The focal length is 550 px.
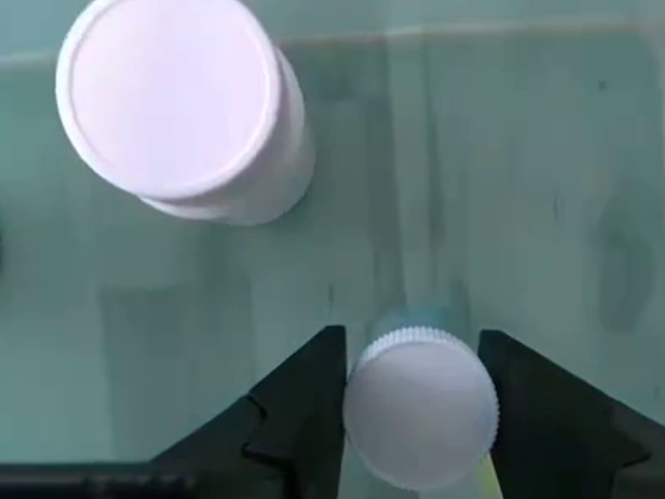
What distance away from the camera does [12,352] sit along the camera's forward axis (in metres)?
0.16

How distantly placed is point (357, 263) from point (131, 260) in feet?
0.21

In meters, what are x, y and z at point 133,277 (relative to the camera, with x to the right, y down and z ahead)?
(-0.056, 0.008, 0.158)

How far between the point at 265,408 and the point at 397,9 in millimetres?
125

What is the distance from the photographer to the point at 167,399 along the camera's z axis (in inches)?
6.22

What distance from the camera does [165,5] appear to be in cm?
8.4

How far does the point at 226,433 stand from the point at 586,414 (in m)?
0.04

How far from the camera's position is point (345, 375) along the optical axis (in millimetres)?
97

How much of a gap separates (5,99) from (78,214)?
0.04 meters

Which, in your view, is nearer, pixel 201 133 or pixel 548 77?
pixel 201 133

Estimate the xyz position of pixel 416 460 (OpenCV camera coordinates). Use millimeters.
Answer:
(14, 34, 87)

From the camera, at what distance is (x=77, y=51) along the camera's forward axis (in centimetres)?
8.4

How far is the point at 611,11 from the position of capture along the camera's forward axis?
0.15 metres

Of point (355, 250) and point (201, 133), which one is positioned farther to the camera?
point (355, 250)

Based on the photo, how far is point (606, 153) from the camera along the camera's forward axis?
15.2cm

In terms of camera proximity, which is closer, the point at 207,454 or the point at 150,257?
the point at 207,454

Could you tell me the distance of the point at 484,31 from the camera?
0.505 feet

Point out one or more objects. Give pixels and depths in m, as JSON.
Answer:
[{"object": "small white-capped pill bottle", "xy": [419, 409], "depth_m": 0.087}]
